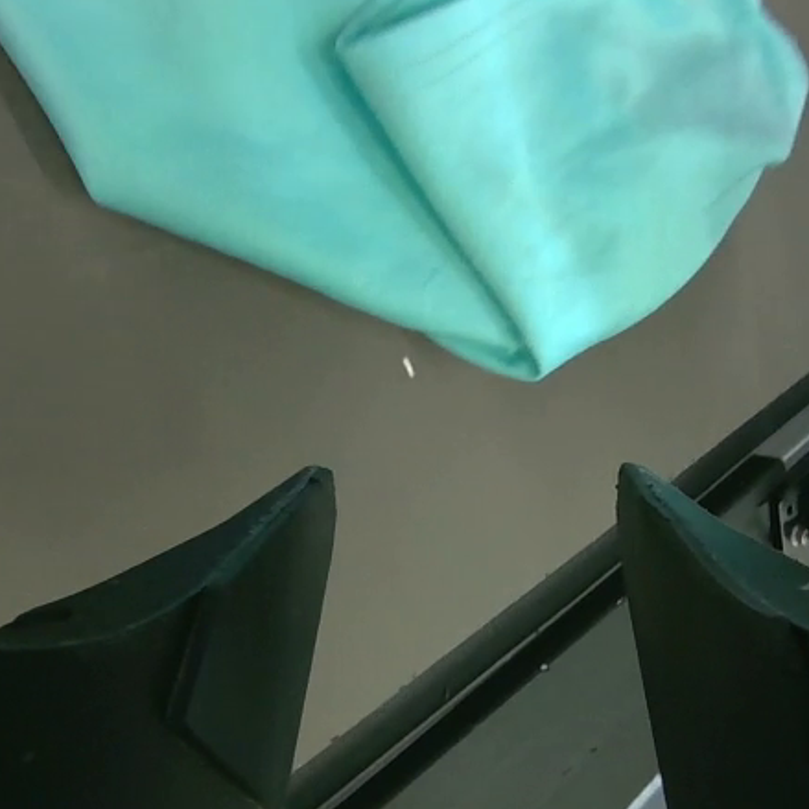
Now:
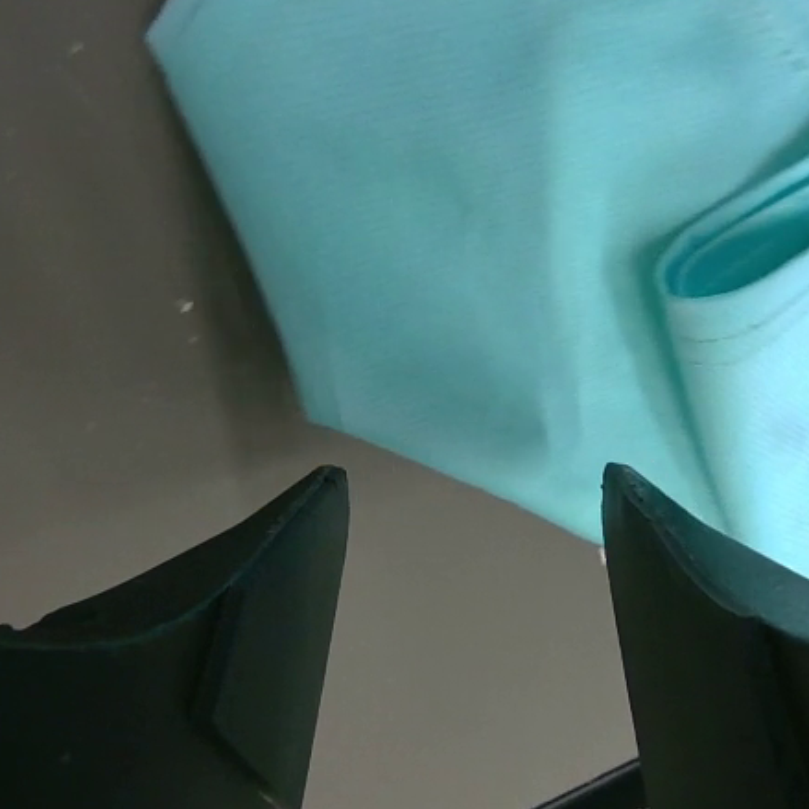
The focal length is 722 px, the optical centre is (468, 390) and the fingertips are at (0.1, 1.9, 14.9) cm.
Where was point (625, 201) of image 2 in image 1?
[303, 3]
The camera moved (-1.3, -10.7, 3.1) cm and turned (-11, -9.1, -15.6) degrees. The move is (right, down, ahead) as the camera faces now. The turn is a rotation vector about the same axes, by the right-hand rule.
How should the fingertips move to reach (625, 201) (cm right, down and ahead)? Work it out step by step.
Same point in image 1: (303, 3)
Lens distortion: small
With the camera's turn undone = (303, 3) rotated by (11, 9.1, 15.6) degrees = (548, -210)
Parallax in y = -210 - 201 = -411 px
Pixels from centre = -210 - 390 = -600 px
Depth = (focal length * move down - pixels from centre * move ahead) / parallax = (722 * (-10.7) - (-600) * 3.1) / (-411) = (-7725.4 - (-1860)) / (-411) = -5865.4 / (-411) = 14.3 cm
Right of the camera = (x - centre x) * depth / focal length = (625 - 468) * 14.3 / 722 = 3.1 cm
Down from the camera = (y - centre y) * depth / focal length = (201 - 390) * 14.3 / 722 = -3.7 cm
From the fingertips = (right, down, depth) - fingertips = (3.1, -3.7, 14.3) - (0.1, 1.9, 14.9) = (3.0, -5.6, -0.6) cm
Between the fingers? no
